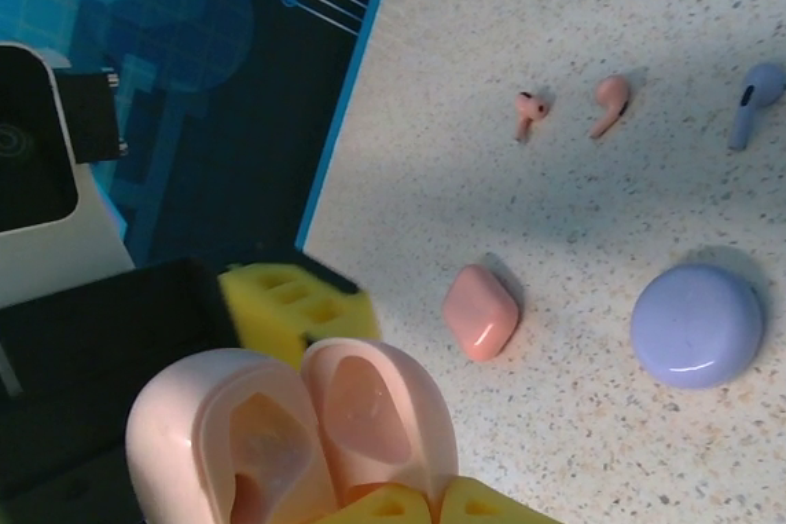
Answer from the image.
If the robot picked up the purple earbud, it would carry it to the small salmon case @ x=481, y=311 by moving it to the left in the frame.
Measured along the camera's axes, the move that sends the round purple case @ x=695, y=325 to where the purple earbud @ x=760, y=101 is comes to 3.1 cm right, 8.7 cm up and 1.0 cm forward.
Sliding the purple earbud over to the small salmon case @ x=481, y=311 would move it in the image in this vertical direction: down.
With the round purple case @ x=695, y=325 as reference, camera depth of the small salmon case @ x=481, y=311: farther.
